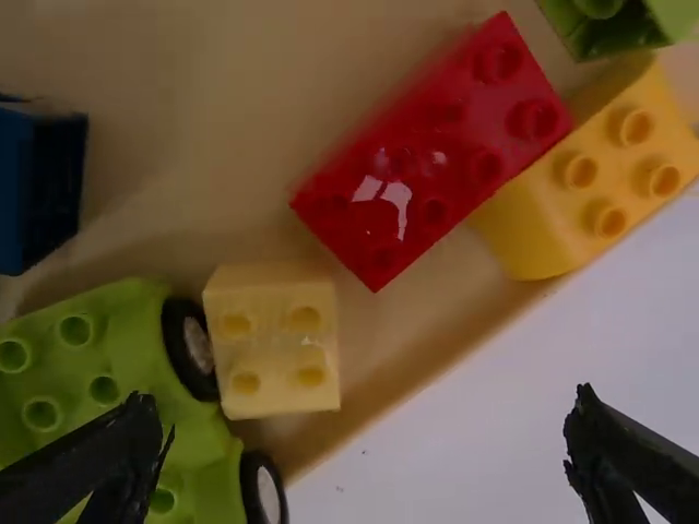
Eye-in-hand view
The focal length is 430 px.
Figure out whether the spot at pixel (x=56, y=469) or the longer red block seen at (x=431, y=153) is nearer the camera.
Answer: the spot at pixel (x=56, y=469)
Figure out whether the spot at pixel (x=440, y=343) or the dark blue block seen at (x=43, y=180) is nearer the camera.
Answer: the dark blue block seen at (x=43, y=180)
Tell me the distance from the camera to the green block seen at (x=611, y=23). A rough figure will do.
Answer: about 0.10 m
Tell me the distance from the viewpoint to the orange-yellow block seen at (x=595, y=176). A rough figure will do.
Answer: about 0.10 m
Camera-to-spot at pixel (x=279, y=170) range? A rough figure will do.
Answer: about 0.12 m
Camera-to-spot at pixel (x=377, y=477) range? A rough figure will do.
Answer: about 0.15 m
